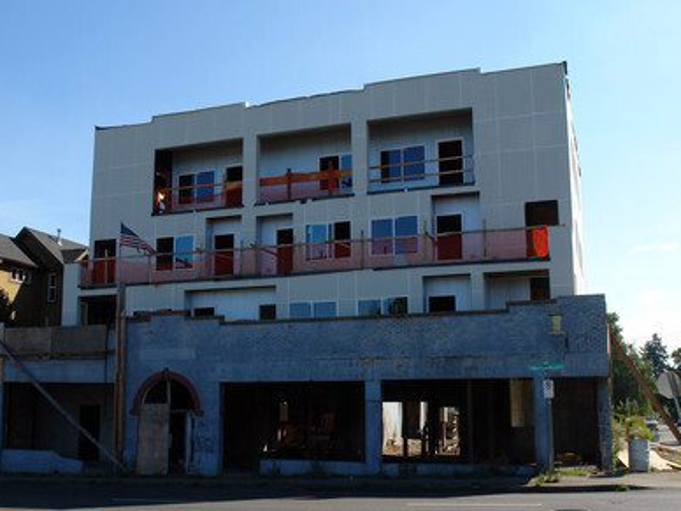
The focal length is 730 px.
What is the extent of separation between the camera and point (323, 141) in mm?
30948

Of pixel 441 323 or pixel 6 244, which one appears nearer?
pixel 441 323

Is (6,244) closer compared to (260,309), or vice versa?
(260,309)

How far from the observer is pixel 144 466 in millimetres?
23322

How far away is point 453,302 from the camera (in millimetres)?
26397

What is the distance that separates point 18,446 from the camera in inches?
1115

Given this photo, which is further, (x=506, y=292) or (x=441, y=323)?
(x=506, y=292)

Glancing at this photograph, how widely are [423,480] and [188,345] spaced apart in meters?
9.24

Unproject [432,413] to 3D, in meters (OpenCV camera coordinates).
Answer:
(3.30, 5.68, 26.30)

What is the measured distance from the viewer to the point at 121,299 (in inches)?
980

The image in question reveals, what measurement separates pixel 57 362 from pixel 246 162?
426 inches

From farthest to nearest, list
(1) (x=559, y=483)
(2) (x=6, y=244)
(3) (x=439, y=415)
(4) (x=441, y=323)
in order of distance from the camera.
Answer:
(2) (x=6, y=244) > (3) (x=439, y=415) > (4) (x=441, y=323) > (1) (x=559, y=483)

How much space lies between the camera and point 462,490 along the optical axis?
18.3m

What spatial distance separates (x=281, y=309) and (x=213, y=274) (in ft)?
11.1

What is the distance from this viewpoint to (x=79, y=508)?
14962 millimetres

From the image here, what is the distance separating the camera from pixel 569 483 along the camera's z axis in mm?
18317

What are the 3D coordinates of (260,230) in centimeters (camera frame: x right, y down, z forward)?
(-329, -100, 3015)

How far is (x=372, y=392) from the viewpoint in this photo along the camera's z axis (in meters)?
22.7

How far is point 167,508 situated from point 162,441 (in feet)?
30.1

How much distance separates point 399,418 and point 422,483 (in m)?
6.86

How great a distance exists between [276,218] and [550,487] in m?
16.1

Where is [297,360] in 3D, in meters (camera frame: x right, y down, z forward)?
(-1.39, 3.38, 23.39)

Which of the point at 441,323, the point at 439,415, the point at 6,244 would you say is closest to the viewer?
the point at 441,323
